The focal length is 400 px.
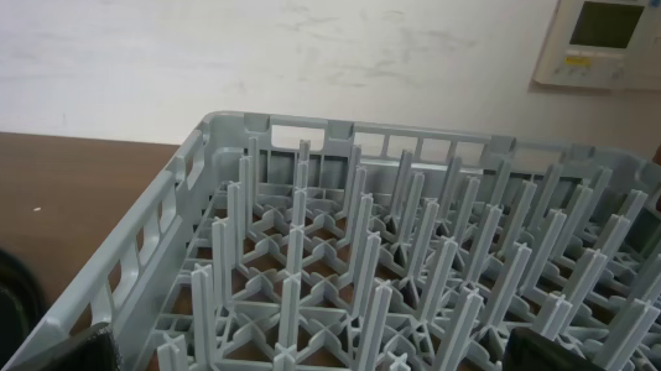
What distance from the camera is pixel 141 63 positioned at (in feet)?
1.876

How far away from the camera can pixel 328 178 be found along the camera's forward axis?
48.9 centimetres

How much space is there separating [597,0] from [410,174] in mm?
480

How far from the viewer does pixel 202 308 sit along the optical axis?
0.780ft

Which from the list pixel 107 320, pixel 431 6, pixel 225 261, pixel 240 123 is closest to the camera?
pixel 107 320

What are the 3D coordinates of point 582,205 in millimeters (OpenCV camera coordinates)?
(266, 22, 436)

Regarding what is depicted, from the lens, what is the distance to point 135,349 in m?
0.247

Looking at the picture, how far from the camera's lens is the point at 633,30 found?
712 mm

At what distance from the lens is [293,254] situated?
349 millimetres

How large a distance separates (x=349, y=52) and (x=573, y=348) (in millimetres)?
479

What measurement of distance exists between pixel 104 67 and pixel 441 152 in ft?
1.703

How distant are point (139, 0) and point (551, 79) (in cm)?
67.4

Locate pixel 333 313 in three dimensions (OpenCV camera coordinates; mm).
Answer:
(2, 100, 310)

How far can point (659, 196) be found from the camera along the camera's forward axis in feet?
1.537

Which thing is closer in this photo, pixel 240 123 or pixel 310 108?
pixel 240 123

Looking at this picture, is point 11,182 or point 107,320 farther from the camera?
point 11,182

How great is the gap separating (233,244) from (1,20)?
1.581 feet

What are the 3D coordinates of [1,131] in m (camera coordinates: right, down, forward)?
(-0.499, -0.082, 0.582)

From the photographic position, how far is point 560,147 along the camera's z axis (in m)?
0.495

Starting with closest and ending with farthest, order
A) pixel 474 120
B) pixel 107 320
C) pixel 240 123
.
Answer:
pixel 107 320
pixel 240 123
pixel 474 120

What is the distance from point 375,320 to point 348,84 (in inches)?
18.44

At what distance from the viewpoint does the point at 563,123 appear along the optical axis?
2.496 ft

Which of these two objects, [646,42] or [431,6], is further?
[646,42]
